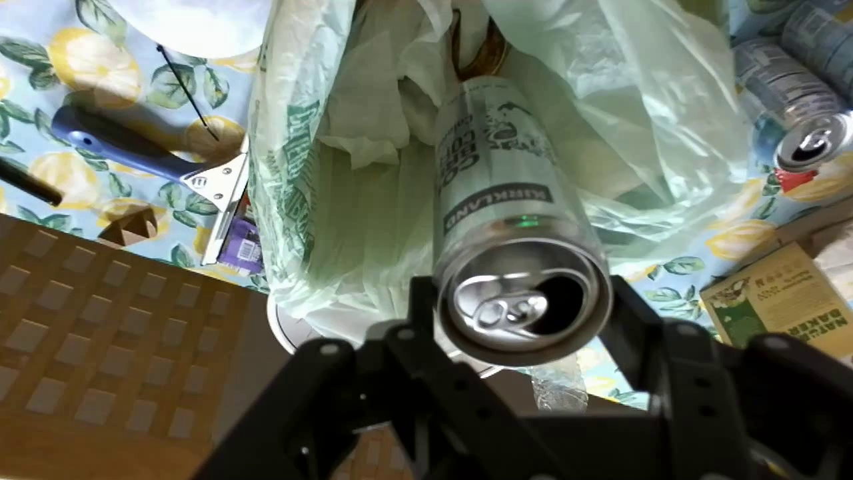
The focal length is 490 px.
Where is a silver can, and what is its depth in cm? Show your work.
Position in the image: (525, 289)
Endpoints: (435, 240), (579, 201)
Apparent size = sqrt((579 - 435)^2 + (240 - 201)^2) = 149 px
Physical size ≈ 4.9 cm
Depth = focal length * physical size / apparent size = 490 * 4.9 / 149 = 16.1 cm
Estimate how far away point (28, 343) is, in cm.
68.7
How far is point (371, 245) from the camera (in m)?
0.352
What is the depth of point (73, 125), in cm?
45.3
